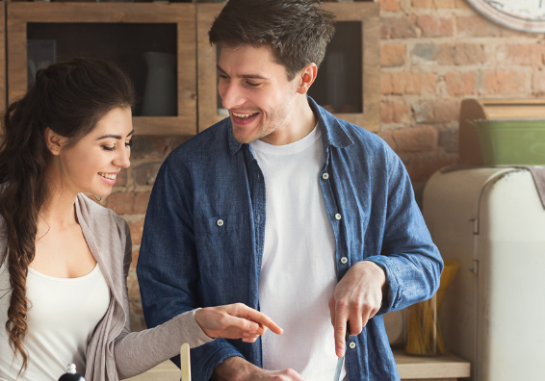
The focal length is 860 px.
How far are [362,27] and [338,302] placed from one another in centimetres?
143

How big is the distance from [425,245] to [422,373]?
82 centimetres

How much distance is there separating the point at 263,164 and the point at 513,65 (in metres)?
1.65

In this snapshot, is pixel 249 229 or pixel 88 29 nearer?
pixel 249 229

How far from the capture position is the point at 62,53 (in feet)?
9.05

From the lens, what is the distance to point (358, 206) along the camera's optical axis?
1.89 metres

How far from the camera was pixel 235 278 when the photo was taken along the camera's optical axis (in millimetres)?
1831

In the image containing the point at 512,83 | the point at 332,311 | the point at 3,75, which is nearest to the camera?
the point at 332,311

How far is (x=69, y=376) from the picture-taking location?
123 centimetres

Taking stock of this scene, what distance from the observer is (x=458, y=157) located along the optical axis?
10.5ft

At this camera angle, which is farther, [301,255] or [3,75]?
[3,75]

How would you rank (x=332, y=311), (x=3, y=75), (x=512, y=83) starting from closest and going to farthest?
(x=332, y=311) < (x=3, y=75) < (x=512, y=83)

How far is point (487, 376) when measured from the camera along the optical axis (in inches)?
102

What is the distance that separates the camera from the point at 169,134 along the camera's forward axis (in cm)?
276

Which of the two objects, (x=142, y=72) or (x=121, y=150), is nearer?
(x=121, y=150)

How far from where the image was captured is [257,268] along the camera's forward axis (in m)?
1.82

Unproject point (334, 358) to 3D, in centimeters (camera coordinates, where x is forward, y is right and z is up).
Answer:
(182, 13, -36)

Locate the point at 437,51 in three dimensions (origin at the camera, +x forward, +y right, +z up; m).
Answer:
(3.19, 0.59, 0.50)

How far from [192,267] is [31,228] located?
1.17 ft

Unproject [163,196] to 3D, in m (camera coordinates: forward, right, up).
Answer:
(1.89, -0.24, -0.01)

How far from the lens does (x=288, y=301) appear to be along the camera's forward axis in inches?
71.9

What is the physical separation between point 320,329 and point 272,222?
25cm

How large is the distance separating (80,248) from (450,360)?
1338mm
